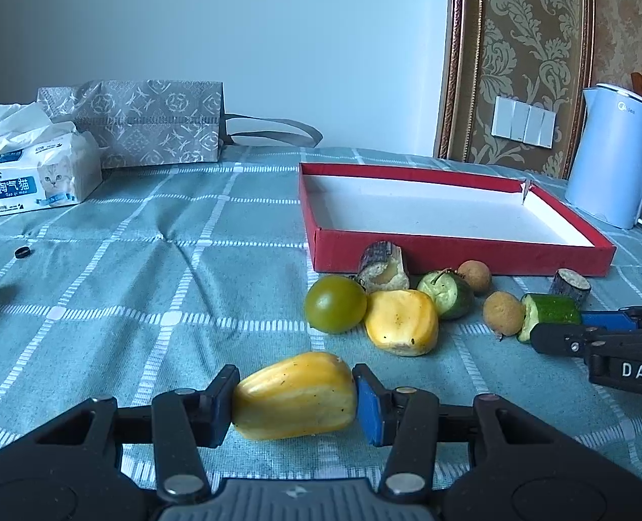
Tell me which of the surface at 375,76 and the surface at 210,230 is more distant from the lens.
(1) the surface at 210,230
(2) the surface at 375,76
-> (2) the surface at 375,76
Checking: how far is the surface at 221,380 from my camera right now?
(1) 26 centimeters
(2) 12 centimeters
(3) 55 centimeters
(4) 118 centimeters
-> (2) 12 centimeters
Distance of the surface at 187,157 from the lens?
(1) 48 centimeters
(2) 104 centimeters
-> (1) 48 centimeters
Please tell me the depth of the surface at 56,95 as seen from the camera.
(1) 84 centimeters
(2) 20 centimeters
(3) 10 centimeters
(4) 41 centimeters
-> (4) 41 centimeters
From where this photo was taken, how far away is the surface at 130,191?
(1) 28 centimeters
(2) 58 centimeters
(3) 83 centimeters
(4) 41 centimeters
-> (4) 41 centimeters
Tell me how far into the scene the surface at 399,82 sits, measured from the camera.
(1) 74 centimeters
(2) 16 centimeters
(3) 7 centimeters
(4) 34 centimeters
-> (1) 74 centimeters
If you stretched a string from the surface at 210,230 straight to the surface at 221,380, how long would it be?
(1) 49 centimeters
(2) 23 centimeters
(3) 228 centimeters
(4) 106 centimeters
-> (2) 23 centimeters
